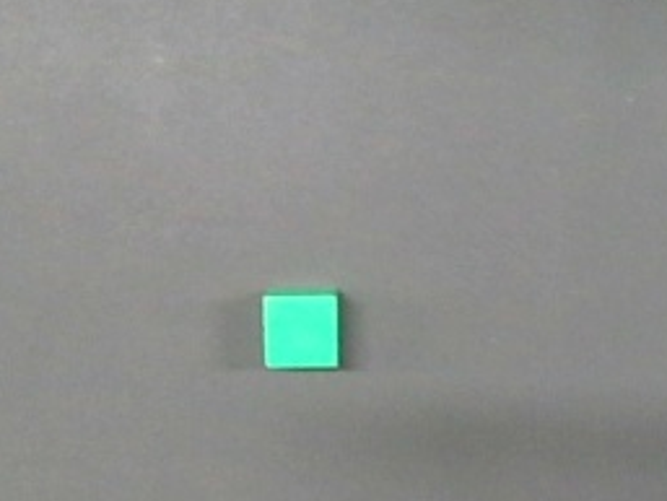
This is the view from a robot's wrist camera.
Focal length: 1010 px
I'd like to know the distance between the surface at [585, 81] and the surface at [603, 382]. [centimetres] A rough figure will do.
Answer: The surface at [603, 382] lies at a distance from the surface at [585, 81] of about 15 cm.
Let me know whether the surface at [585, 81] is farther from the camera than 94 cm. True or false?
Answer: false
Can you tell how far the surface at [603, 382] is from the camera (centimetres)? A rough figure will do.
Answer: The depth at the surface at [603, 382] is 52 cm.
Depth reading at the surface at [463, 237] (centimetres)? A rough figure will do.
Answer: In this image, the depth of the surface at [463, 237] is roughly 52 cm.
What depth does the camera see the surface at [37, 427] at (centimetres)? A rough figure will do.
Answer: Looking through the camera, the surface at [37, 427] is about 53 cm away.
